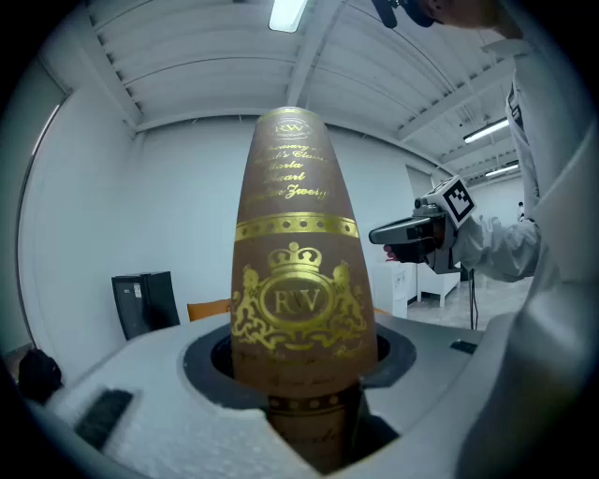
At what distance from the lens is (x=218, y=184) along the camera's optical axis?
46.45 inches

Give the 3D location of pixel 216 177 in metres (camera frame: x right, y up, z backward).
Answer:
(-0.800, 0.592, -1.177)

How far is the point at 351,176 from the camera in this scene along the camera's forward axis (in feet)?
5.09

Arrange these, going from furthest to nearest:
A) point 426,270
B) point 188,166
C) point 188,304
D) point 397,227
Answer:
point 426,270
point 188,166
point 188,304
point 397,227

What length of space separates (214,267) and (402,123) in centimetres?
310.8

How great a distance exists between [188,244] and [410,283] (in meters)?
2.75

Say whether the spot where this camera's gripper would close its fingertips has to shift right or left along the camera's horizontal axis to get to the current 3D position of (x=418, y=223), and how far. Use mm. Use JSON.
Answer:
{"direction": "right", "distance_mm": 183}

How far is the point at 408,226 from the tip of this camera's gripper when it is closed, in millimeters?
201

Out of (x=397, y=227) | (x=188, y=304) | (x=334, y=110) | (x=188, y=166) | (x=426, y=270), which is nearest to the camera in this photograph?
(x=397, y=227)

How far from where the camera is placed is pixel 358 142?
1.64 metres

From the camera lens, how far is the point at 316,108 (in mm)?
1343

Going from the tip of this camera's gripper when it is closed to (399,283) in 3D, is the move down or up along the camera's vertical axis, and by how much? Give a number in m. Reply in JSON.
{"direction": "down", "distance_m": 0.417}

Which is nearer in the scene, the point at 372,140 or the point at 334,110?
the point at 334,110

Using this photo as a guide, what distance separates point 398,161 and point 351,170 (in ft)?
3.56

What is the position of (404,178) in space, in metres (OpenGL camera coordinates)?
(1.663, 0.966, -1.841)

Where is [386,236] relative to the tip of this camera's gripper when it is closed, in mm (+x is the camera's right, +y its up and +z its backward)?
(141, 58, -113)

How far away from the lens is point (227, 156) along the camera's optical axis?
121.2 cm

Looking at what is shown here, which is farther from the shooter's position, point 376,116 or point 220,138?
point 376,116

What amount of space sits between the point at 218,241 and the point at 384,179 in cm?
214.1

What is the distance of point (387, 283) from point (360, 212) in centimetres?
82.6

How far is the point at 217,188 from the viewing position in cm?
117.6

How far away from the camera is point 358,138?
1.65 m

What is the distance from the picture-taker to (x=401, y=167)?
6.032ft

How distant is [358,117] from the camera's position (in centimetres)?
149.4

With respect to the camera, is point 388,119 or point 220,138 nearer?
point 220,138

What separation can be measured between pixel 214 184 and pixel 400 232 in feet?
4.79

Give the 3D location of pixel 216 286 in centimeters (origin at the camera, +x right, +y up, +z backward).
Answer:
(-74.6, -43.0, -112.1)
